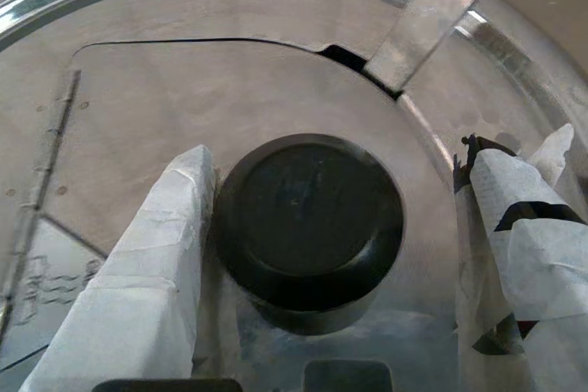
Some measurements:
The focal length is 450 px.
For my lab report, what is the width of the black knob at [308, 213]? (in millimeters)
approximately 44mm
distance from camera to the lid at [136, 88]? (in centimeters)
approximately 15.7cm
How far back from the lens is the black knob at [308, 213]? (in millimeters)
approximately 103mm
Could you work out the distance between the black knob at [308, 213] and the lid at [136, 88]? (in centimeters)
approximately 9.0cm
